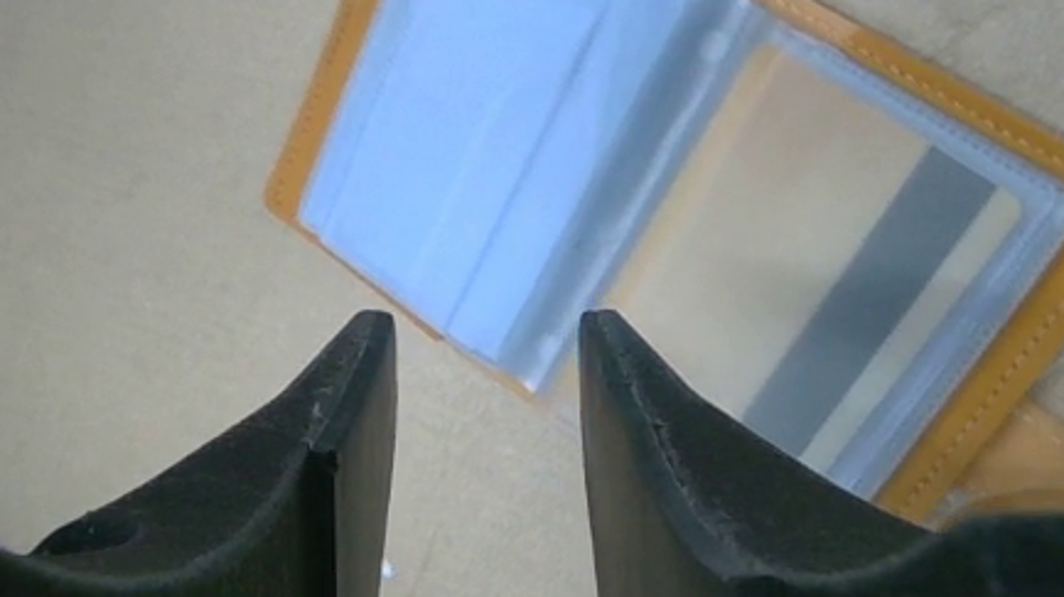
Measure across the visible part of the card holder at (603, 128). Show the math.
True size ≈ 16.0 cm
Edge pixels: (339, 11), (1024, 393)
Apparent size = √((1024 − 339)² + (393 − 11)²) = 784 px
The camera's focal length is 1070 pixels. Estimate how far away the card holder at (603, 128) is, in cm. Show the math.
Depth = focal length × true size ÷ apparent size = 1070 × 16.0 ÷ 784 = 21.8 cm
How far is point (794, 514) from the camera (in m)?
0.078
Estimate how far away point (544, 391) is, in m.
0.237
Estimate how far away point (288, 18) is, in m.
0.254
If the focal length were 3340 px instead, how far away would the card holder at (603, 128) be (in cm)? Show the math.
Depth = focal length × true size ÷ apparent size = 3340 × 16.0 ÷ 784 = 68.2 cm
